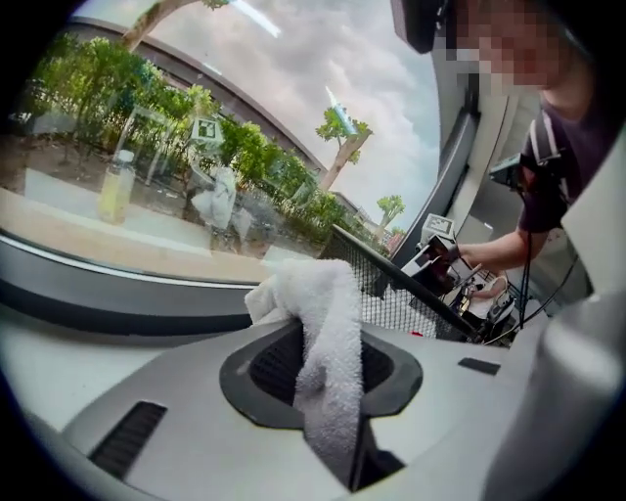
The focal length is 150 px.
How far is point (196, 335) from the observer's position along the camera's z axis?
20.2 centimetres

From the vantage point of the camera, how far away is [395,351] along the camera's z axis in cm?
6.1

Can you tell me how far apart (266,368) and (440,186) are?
1334 mm

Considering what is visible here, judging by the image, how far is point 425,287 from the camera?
0.278 meters

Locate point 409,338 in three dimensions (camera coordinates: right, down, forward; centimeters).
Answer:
(5.5, 5.2, 7.1)

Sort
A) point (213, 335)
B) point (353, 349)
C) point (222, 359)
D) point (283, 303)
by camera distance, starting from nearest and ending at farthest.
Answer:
point (222, 359) → point (353, 349) → point (283, 303) → point (213, 335)

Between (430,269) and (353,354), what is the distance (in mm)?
305

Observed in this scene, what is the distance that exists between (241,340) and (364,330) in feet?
0.246

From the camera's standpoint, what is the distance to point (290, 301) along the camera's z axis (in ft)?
0.333

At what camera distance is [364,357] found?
0.073m

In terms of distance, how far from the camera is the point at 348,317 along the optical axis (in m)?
0.083

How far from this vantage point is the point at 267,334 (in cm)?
8.2

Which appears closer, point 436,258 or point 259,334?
point 259,334

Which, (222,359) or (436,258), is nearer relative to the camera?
(222,359)

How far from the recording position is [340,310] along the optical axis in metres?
0.087

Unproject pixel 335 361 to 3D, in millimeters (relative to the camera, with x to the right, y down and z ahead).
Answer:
(11, 63, 71)

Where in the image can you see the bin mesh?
(391, 304)

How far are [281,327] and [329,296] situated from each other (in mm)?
39

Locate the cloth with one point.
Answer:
(328, 363)
